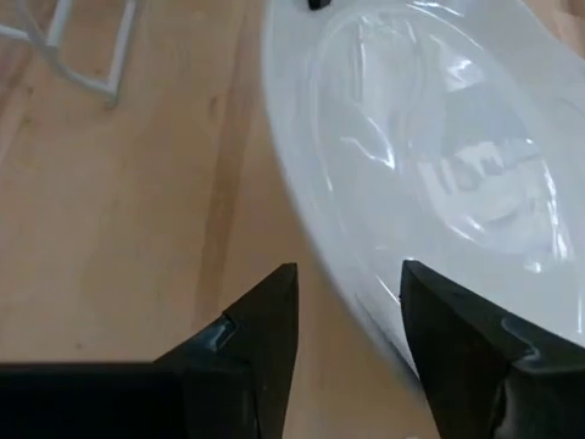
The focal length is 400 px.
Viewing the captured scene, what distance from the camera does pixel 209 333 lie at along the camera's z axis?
0.222ft

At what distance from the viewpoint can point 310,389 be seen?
162 mm

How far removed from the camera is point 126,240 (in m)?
0.17

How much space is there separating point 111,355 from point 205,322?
0.118ft

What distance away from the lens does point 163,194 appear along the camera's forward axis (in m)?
0.18

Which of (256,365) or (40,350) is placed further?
(40,350)

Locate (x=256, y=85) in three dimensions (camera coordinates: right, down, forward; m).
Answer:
(-0.020, -0.074, 0.221)

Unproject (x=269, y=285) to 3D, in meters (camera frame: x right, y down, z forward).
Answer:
(-0.005, 0.015, 0.089)

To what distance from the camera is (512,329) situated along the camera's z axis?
6.6 centimetres

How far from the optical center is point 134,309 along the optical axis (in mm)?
159

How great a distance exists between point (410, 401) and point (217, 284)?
0.10 m

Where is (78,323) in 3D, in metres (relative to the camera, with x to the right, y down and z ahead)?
(-0.081, 0.039, 0.152)

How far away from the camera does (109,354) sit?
0.15 metres

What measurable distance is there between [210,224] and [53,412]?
14.7 centimetres

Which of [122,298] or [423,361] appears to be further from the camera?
[122,298]

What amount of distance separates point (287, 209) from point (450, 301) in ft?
0.40

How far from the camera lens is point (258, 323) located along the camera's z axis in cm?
7.1

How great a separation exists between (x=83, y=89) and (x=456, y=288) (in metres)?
0.19

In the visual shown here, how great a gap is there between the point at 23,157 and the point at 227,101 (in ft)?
0.32

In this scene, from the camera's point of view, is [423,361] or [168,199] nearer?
[423,361]

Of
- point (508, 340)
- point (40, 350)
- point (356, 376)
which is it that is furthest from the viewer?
point (356, 376)

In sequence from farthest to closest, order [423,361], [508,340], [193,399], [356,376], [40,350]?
[356,376], [40,350], [423,361], [508,340], [193,399]

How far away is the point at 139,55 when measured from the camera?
209 millimetres
